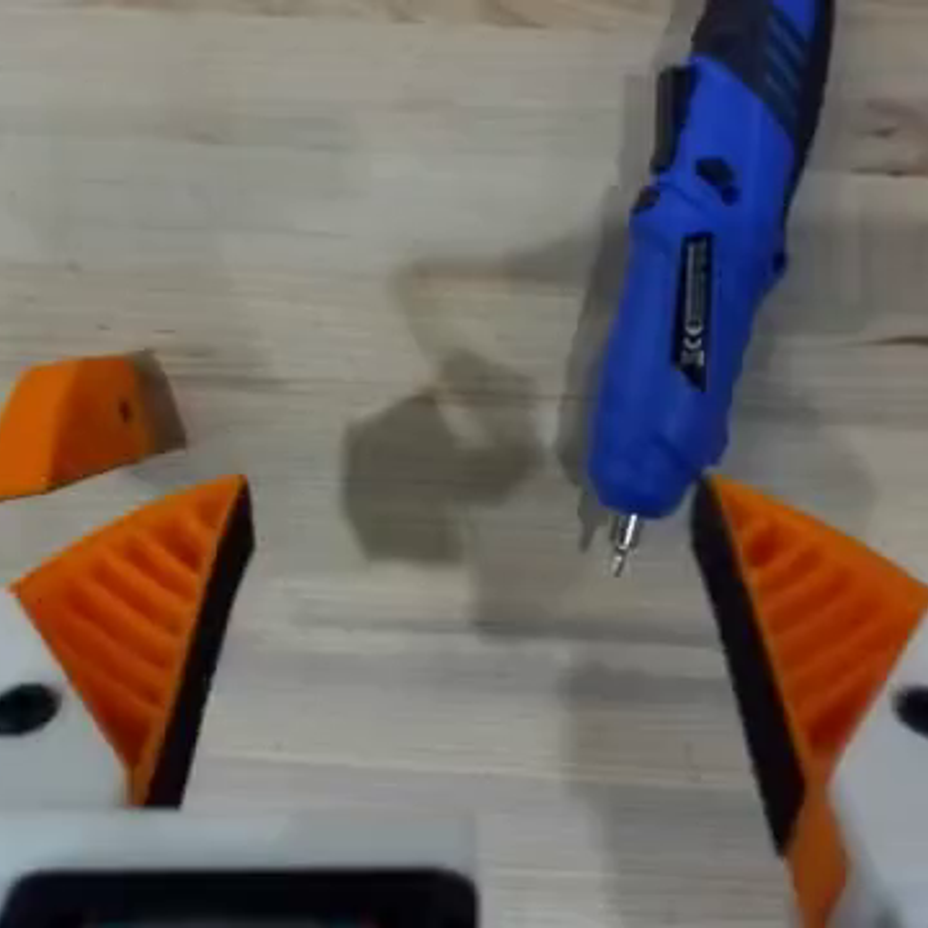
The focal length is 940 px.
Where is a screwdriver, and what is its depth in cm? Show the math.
Location: (738, 114)
Opposite edges: (627, 267), (764, 295)
Size in the image = √((764 − 627)² + (295 − 267)²) = 140 px
Physical size ≈ 4.7 cm
Depth = focal length × physical size / size in the image = 940 × 4.7 / 140 = 31.6 cm
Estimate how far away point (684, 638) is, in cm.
37.0
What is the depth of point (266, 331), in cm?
35.8
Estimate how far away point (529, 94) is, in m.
0.34
